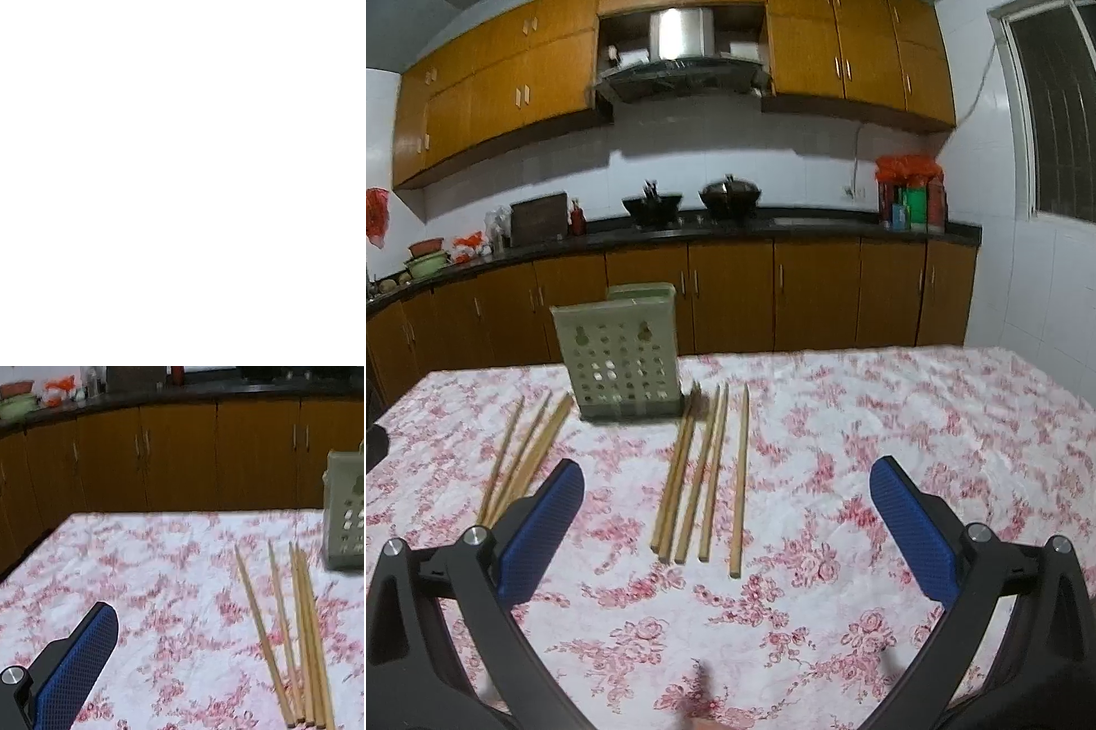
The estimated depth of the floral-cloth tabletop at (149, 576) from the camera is 41 cm.
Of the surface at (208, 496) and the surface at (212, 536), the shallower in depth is the surface at (212, 536).
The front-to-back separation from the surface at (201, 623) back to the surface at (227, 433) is 113 cm.
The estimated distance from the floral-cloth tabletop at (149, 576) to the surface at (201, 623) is 11 cm.
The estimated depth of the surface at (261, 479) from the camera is 153 cm.
